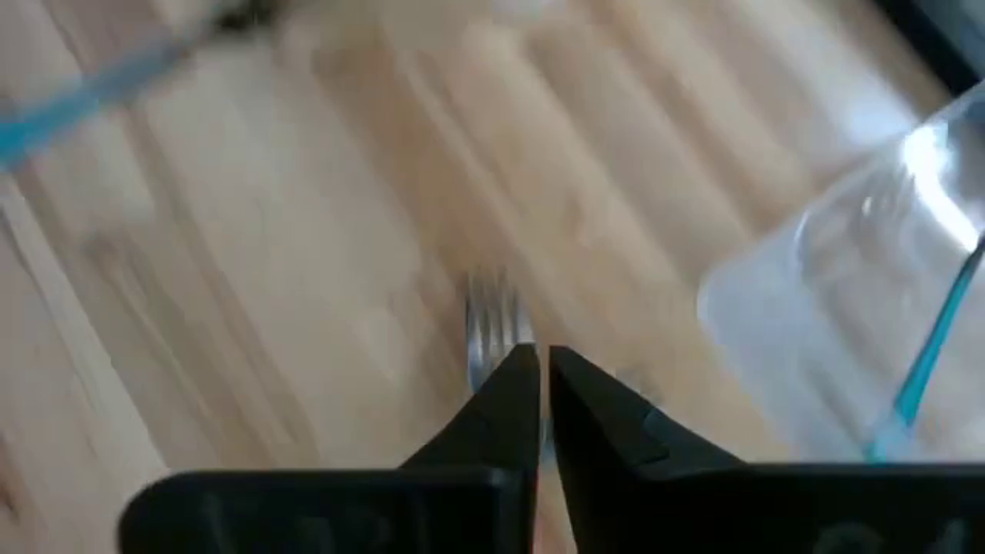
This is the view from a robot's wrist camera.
(1) Which side would I find the teal handle at pixel (924,354) on relative to my fingers, left or right?
Solution: right
